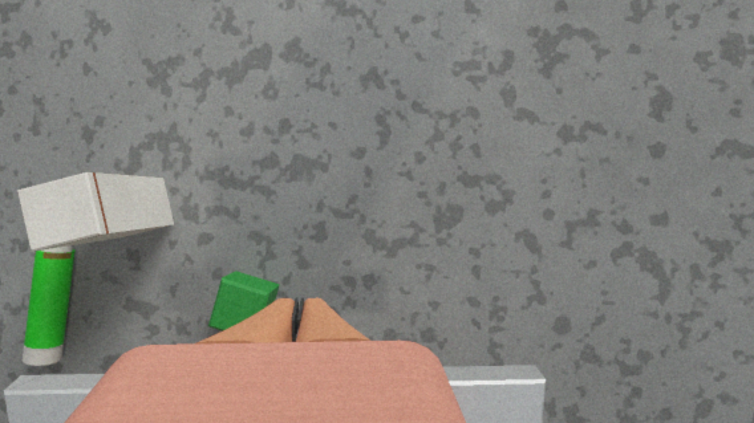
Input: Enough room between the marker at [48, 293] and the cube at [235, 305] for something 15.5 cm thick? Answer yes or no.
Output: No
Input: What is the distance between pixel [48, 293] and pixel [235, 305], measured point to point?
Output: 10.3 cm
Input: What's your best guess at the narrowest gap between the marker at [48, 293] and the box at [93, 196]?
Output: 2.0 cm
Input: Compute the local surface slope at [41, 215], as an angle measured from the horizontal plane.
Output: 0 degrees
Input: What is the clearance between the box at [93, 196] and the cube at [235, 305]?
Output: 4.3 cm
